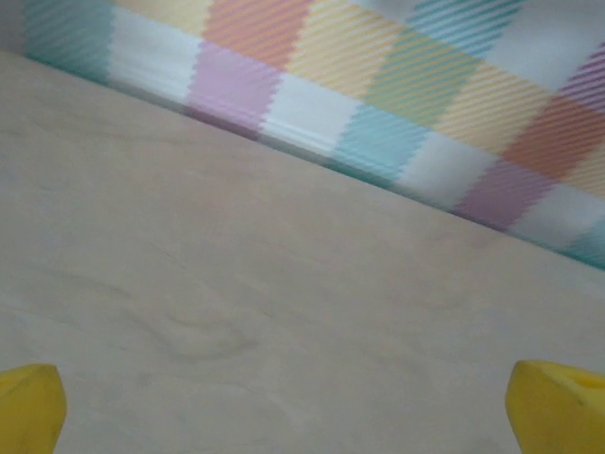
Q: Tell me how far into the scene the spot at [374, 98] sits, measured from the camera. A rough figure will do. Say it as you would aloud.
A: forty-seven centimetres
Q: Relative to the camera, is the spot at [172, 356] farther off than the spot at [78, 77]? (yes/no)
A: no
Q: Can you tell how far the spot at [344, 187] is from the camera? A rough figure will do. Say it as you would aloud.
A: forty-nine centimetres
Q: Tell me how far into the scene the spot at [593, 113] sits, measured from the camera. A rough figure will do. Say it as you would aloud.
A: forty-seven centimetres
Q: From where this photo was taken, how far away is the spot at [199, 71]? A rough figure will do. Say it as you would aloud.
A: forty-five centimetres
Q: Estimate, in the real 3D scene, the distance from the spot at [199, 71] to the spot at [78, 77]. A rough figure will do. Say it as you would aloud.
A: thirteen centimetres
